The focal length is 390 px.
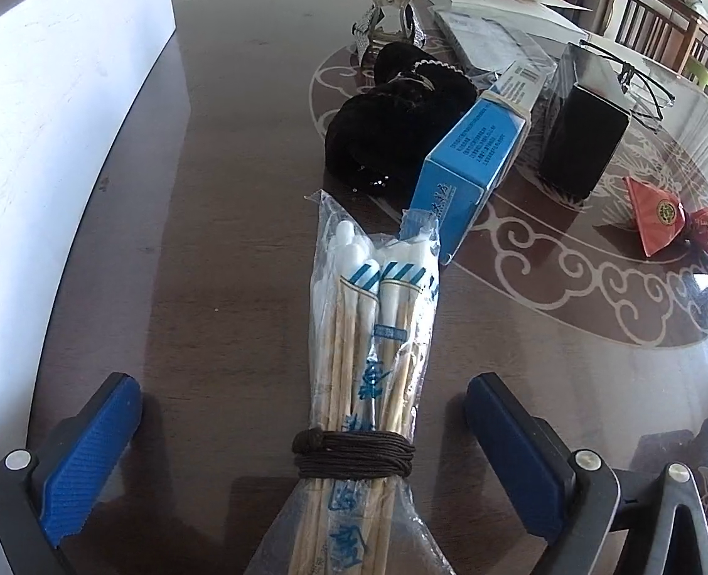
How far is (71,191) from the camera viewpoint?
131 millimetres

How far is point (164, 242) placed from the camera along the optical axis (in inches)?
5.56

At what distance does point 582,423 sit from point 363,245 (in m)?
0.104

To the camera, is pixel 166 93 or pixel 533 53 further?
pixel 533 53

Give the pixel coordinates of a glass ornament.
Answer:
[389,10]

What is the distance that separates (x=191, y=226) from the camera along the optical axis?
5.79 inches

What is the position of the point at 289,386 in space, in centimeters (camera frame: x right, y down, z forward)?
(-2.0, 3.1, 11.7)

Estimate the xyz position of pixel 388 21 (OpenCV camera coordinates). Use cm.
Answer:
(3.3, -19.8, 24.0)

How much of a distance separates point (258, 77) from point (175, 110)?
0.061m

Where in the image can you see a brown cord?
[354, 453]

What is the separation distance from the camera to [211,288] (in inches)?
5.23

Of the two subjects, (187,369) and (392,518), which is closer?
(392,518)

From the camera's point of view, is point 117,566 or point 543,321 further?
point 543,321

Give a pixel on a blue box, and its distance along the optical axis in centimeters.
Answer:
(474, 145), 12.3 centimeters

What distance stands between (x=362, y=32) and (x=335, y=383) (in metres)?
0.255

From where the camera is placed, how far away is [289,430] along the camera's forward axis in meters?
0.109

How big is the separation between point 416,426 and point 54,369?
0.127 metres

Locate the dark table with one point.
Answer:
(235, 145)

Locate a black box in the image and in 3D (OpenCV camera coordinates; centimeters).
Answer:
(584, 133), at (11.6, -7.2, 15.5)

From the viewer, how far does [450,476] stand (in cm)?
10.7

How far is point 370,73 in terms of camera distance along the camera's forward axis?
0.235 meters

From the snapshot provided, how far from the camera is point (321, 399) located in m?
0.089
